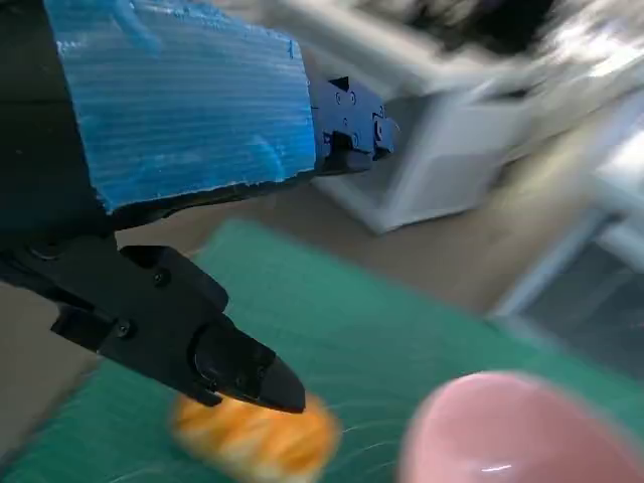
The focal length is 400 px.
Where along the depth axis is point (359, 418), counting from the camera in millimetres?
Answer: 327
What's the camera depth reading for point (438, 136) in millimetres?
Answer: 1291
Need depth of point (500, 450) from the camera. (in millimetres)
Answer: 296
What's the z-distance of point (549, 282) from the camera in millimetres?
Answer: 1026
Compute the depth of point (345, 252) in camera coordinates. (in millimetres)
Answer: 1385
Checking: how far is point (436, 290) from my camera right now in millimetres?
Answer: 1348
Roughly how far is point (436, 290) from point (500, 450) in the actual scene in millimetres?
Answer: 1084
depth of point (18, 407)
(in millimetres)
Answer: 866
